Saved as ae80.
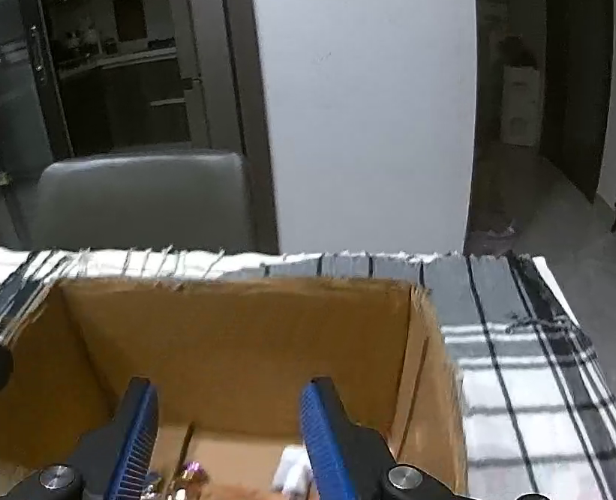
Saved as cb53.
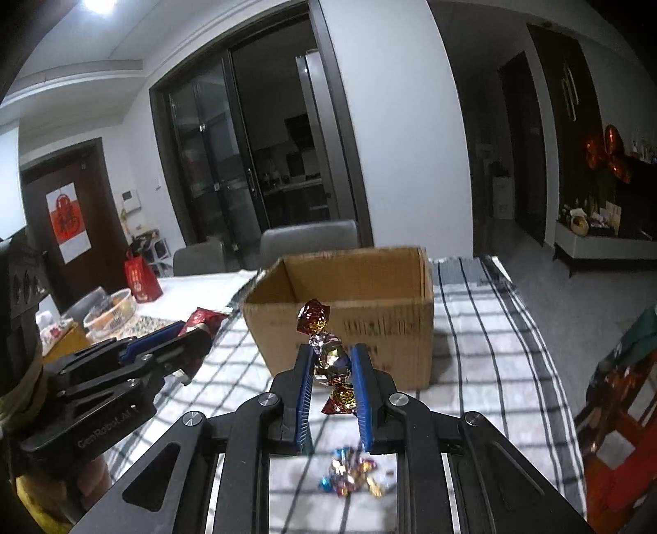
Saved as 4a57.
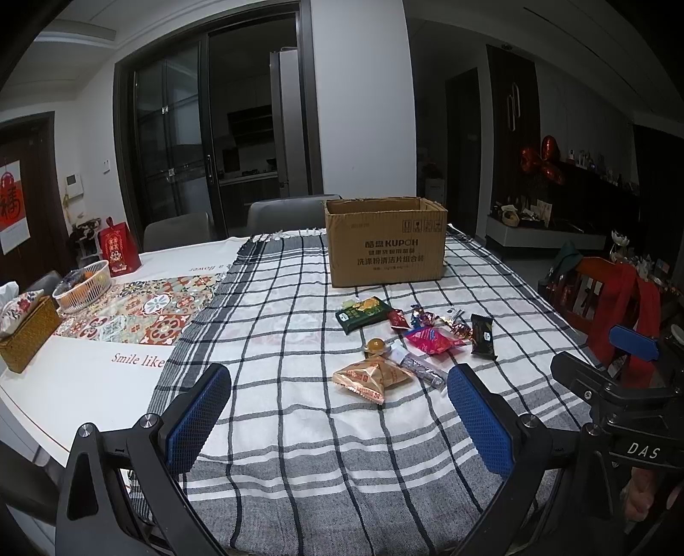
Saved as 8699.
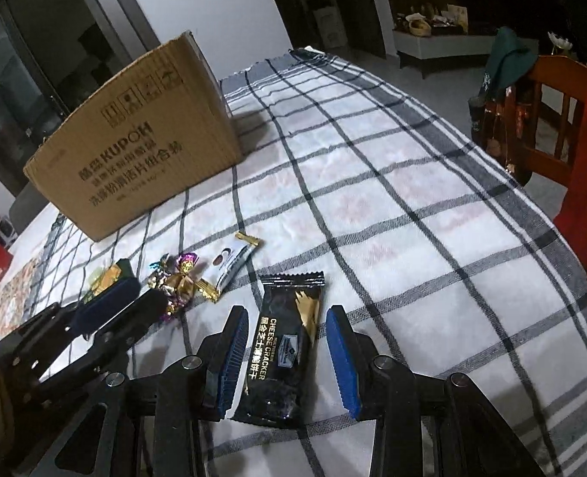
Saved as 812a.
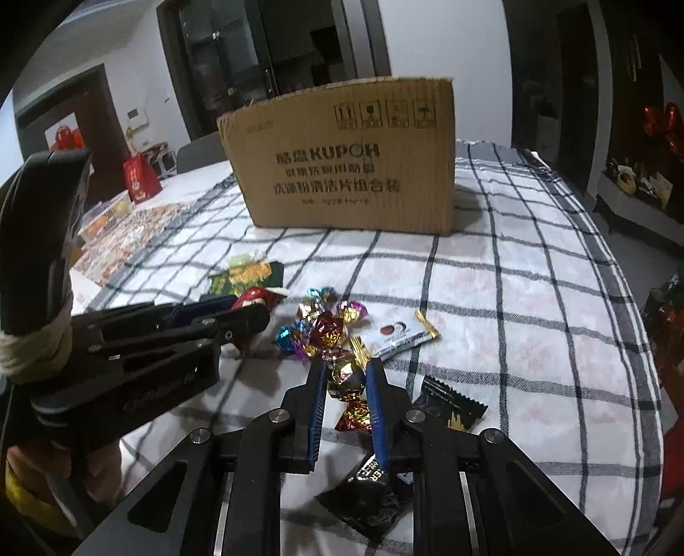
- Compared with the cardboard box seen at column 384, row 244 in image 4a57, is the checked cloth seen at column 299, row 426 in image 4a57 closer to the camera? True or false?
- True.
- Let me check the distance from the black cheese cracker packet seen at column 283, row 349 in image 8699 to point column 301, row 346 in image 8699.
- They're about 1.0 cm apart.
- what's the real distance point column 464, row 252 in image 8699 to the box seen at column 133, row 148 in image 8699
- I get 29.7 cm.
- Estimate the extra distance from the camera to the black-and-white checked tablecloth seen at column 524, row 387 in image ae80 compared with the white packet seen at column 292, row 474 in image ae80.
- About 8.8 cm further away.
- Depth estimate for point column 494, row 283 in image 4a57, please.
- I'd say 51.3 cm.
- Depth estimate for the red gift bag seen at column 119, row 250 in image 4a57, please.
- It's 69.5 cm away.
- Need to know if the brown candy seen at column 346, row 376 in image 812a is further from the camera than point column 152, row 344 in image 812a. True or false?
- True.
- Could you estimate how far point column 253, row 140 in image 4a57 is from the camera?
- Point column 253, row 140 in image 4a57 sits about 330.6 cm away.
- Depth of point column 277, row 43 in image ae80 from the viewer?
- I'd estimate 117.2 cm.
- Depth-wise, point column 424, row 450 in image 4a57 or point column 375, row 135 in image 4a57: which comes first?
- Should be point column 424, row 450 in image 4a57.
